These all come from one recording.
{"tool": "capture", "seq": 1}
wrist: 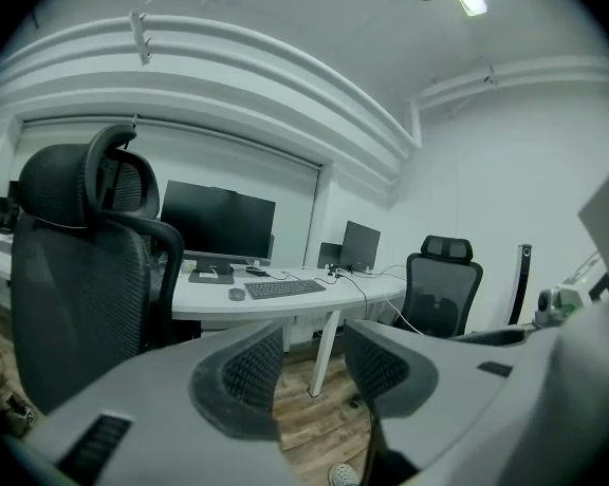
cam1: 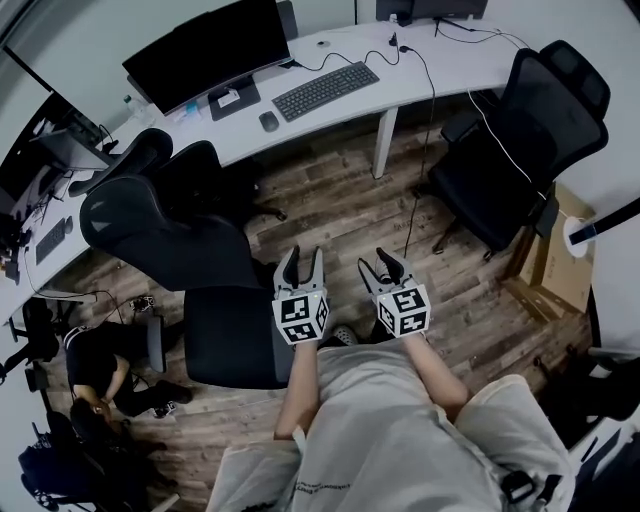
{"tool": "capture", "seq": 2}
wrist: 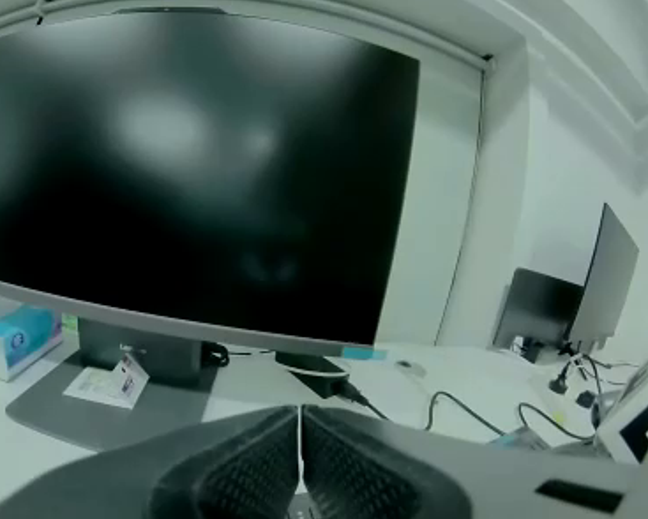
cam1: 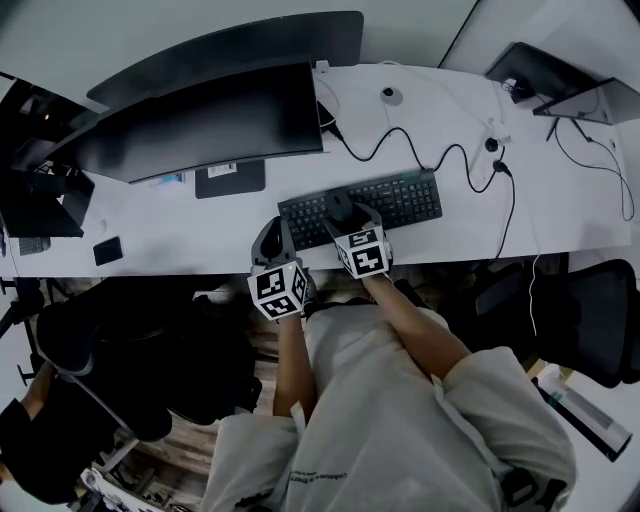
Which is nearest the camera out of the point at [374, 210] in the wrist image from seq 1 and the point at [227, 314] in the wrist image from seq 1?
the point at [227, 314] in the wrist image from seq 1

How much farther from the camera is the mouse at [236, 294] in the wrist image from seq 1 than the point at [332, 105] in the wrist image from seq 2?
33.6 cm

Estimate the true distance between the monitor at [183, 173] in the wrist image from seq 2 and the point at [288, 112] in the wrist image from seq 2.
10.7 cm

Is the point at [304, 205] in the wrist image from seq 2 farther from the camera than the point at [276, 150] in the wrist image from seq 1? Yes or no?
no

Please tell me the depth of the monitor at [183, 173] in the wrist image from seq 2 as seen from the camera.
20.4 cm

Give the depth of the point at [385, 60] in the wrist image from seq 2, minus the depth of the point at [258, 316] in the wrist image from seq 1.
-32.2 cm

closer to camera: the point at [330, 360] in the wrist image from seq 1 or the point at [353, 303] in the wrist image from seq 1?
the point at [353, 303] in the wrist image from seq 1

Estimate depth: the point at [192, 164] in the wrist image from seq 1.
104.1 cm

